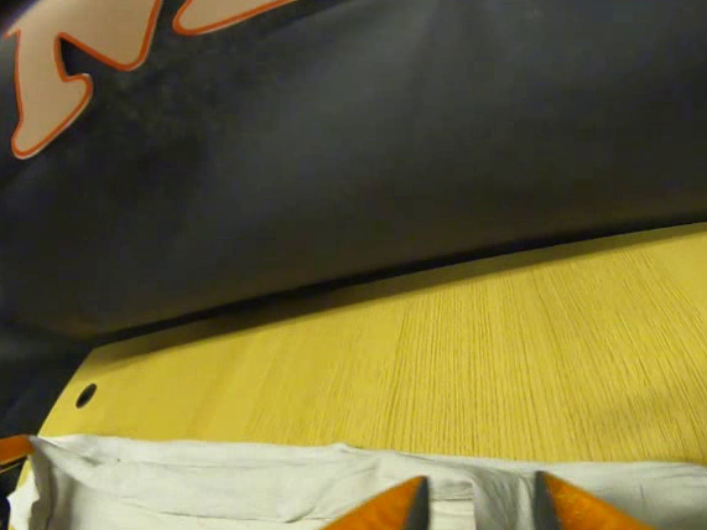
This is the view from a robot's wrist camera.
What distance is the point at (686, 52) from the camera at?
211 mm.
Can you estimate how far the table at (547, 359) is from the point at (265, 207)?
288 mm.
Estimate, in the real 3D scene, the distance from the trousers at (177, 495) to the point at (367, 322).
266 mm.
Can you measure the point at (427, 427) to the point at (301, 244)?
227 mm.
